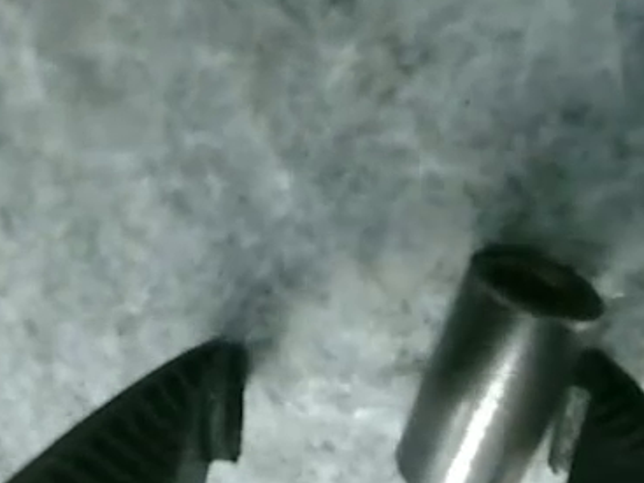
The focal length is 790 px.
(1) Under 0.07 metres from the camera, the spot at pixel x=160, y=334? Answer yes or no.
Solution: no
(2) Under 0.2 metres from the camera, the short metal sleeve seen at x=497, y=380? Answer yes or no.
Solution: yes
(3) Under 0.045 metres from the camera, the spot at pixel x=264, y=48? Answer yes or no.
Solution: no
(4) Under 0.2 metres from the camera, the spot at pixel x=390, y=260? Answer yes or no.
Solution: yes
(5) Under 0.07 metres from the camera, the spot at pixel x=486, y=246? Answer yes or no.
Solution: no
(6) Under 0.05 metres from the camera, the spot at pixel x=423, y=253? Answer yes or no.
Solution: no
